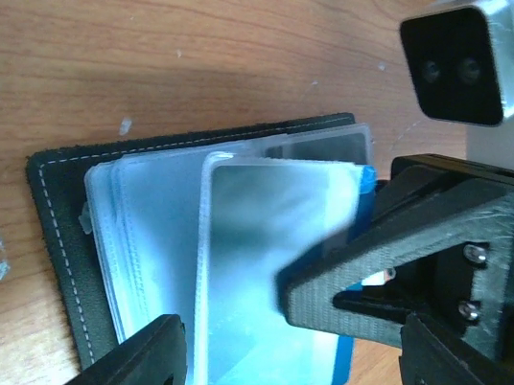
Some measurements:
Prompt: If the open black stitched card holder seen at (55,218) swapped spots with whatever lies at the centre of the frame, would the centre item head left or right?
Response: left

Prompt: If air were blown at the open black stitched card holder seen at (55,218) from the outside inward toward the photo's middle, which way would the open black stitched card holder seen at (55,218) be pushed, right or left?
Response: right

